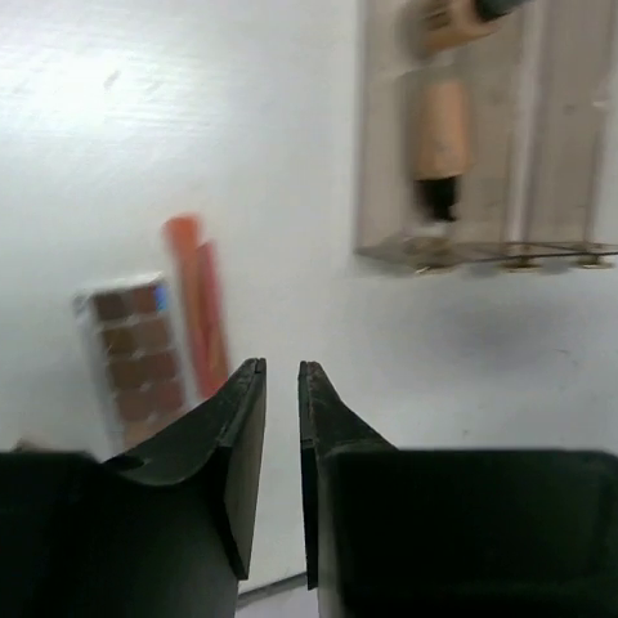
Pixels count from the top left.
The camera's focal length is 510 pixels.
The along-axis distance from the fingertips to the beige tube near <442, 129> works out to 0.22 metres.
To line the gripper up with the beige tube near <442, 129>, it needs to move 0.09 metres right.
